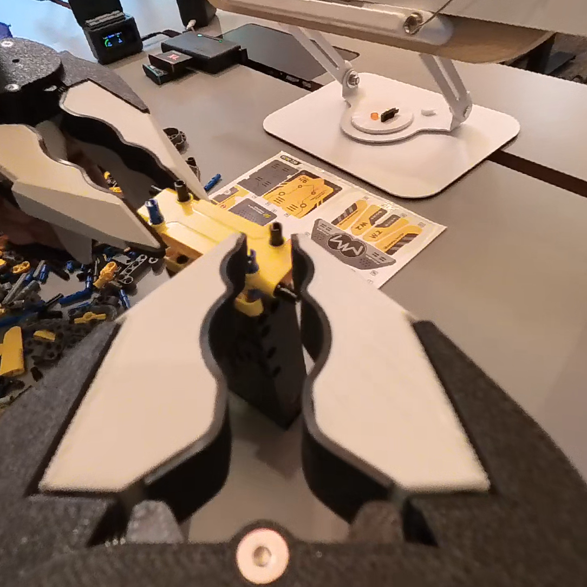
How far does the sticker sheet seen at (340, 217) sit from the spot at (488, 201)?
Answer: 4.7 in.
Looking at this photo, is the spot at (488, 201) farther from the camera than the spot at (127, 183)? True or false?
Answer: True.
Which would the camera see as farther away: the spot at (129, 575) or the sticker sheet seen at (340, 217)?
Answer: The sticker sheet seen at (340, 217).
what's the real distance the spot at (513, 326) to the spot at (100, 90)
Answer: 10.8 in.
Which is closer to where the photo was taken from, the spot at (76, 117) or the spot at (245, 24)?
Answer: The spot at (76, 117).
